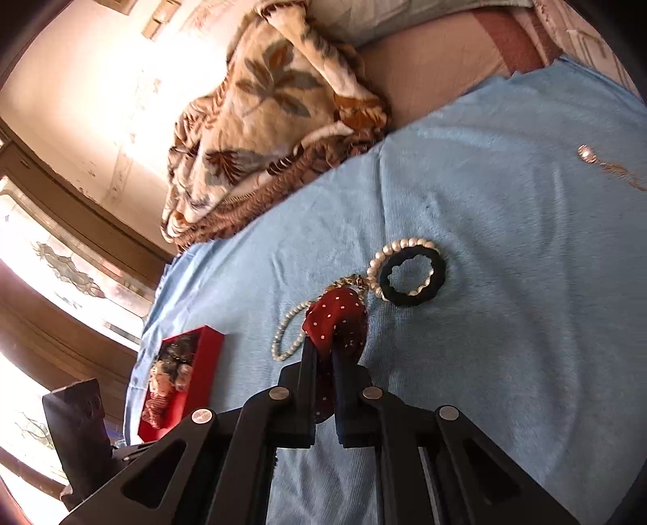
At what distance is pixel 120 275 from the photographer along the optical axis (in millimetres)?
1001

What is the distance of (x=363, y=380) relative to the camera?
87mm

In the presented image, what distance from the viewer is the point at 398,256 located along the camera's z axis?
203mm

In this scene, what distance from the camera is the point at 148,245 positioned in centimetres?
115.6

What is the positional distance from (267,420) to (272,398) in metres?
0.01

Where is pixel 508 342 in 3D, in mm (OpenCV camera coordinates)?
(118, 40, 118)

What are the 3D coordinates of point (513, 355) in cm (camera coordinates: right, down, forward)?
(11.9, 4.7, 11.2)

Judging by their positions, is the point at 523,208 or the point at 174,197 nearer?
the point at 523,208

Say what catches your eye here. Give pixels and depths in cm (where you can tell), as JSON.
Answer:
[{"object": "black ring", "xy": [413, 275]}, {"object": "pendant", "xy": [586, 154]}, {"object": "red polka-dot scrunchie", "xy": [338, 319], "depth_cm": 11.6}]

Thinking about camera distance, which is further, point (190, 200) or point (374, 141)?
point (190, 200)

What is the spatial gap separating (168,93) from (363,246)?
87.4 centimetres

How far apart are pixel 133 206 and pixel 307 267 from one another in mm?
1254

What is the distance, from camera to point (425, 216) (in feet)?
0.71

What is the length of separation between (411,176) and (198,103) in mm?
683

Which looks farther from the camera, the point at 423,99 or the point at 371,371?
the point at 423,99

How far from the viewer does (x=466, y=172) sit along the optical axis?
0.661 feet

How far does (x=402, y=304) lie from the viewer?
0.18 meters

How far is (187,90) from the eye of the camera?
1.801ft
